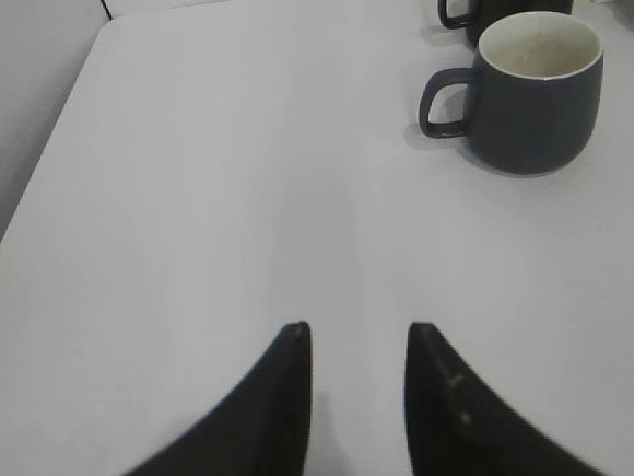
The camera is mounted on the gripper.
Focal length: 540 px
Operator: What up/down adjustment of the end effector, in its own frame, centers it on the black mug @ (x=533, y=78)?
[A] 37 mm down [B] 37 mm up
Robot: B
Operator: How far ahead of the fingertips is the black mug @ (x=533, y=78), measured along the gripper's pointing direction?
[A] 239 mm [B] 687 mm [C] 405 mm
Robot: A
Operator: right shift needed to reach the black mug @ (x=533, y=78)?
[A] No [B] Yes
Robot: B
